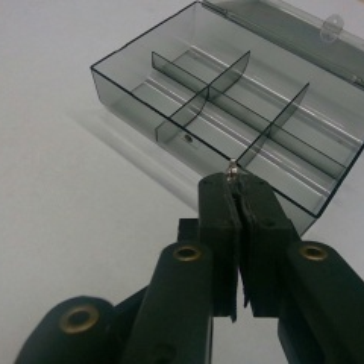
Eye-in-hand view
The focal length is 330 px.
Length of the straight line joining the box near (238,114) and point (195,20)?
99 millimeters
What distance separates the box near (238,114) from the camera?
273 millimeters
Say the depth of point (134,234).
218 millimeters
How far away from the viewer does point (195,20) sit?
295 millimeters
